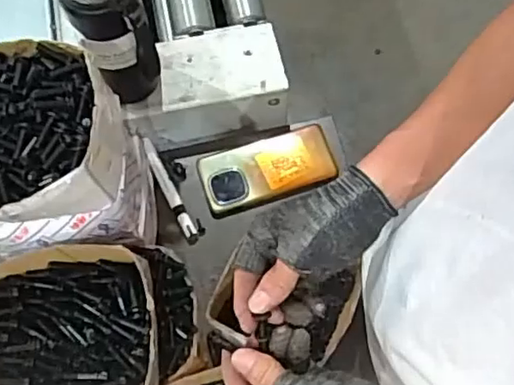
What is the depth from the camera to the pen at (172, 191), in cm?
75.0
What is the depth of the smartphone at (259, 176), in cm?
76.0
